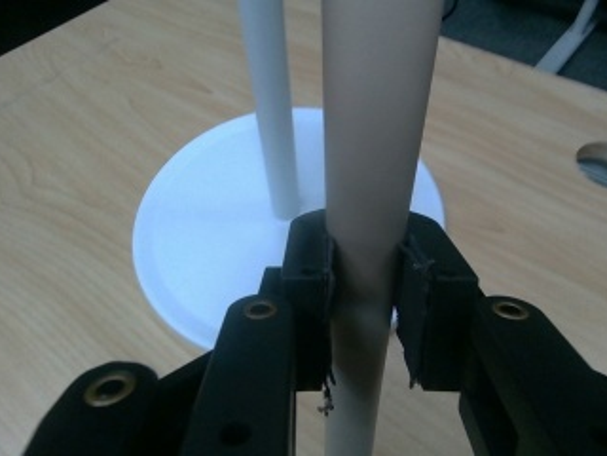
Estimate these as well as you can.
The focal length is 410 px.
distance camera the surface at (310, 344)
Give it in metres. 0.079m.
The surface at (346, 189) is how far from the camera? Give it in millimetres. 78mm.
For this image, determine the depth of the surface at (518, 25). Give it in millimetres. 1493mm.
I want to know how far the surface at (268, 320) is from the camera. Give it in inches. 2.7in.
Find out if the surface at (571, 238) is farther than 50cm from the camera No.
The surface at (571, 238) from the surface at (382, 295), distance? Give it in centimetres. 23.4cm.
